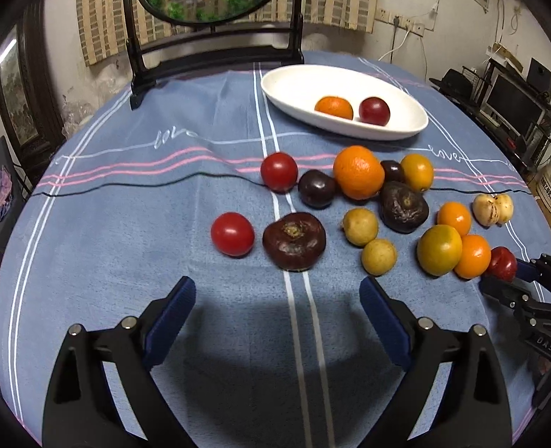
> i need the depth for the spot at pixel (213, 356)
10.8 centimeters
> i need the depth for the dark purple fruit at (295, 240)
13.6 centimeters
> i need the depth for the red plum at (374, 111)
21.6 centimeters
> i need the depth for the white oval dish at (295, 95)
29.0 centimeters
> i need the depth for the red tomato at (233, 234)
13.6 centimeters
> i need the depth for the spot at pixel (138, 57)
27.7 centimeters
